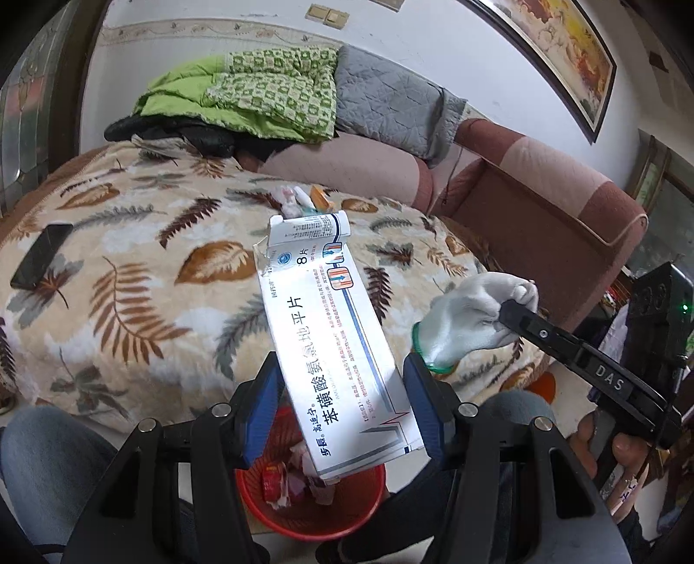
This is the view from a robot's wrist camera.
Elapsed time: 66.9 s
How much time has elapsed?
66.9 seconds
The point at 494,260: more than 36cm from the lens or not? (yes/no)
yes
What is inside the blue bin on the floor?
The bin on the floor is red, not blue, and it holds some bits of rubbish.
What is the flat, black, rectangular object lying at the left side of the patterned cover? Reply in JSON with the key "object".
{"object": "phone"}
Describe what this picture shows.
A gripper holds a white box with Chinese writing in front of a leaf-patterned cover, with a dark phone, a white glove, folded bedding and a sofa around it.
